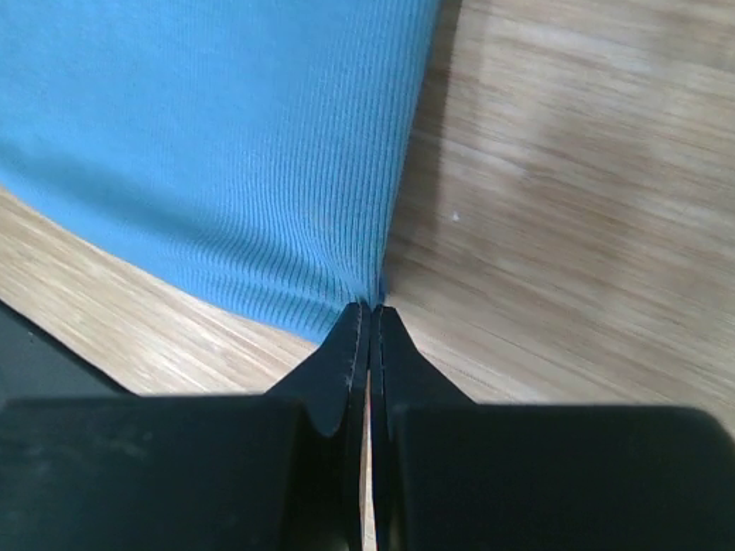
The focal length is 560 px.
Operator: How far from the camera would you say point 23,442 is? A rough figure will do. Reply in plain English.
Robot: Looks like 3 centimetres.
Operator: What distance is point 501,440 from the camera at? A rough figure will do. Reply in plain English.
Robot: 3 centimetres, roughly.
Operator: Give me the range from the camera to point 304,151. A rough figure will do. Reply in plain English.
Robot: Its depth is about 16 centimetres.
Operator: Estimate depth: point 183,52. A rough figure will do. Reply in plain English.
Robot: Its depth is about 18 centimetres.
